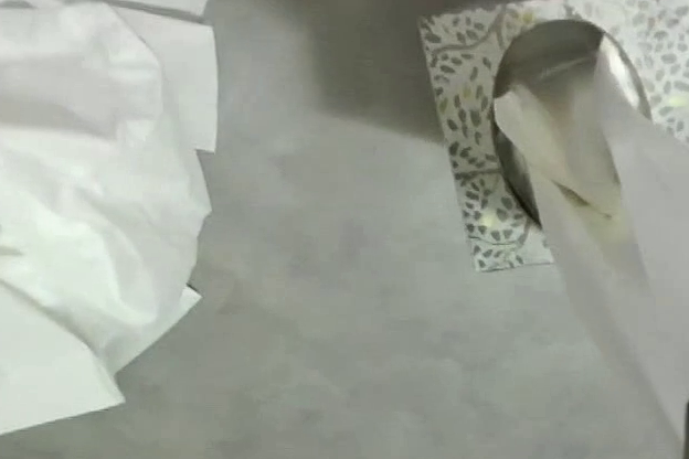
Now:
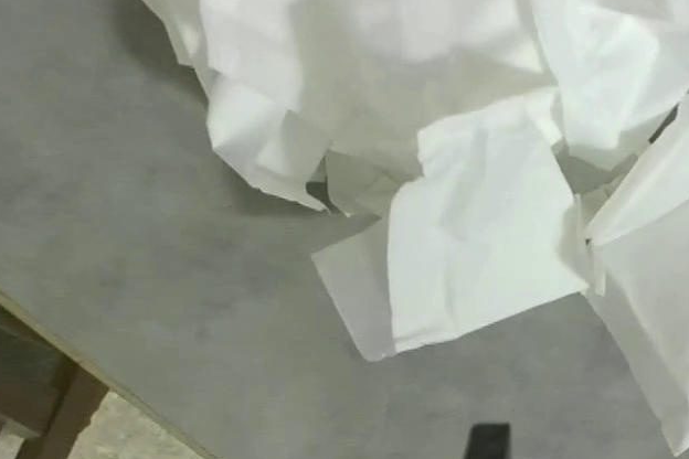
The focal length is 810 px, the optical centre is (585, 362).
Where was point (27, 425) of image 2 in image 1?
out of view
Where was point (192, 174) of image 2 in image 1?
out of view
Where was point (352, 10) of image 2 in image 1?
out of view
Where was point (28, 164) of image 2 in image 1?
out of view
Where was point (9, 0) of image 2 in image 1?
out of view
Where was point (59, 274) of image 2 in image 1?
out of view
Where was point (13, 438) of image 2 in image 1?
out of view
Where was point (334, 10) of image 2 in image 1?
out of view
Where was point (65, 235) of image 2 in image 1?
out of view
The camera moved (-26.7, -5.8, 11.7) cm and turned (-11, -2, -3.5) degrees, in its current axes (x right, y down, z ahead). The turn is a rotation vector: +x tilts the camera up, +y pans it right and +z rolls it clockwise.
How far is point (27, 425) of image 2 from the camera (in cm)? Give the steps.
In image 1: out of view, so can't triangulate
Depth by eye: about 82.3 cm
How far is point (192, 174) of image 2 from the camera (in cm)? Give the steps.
In image 1: out of view, so can't triangulate
Depth by eye: about 41.1 cm
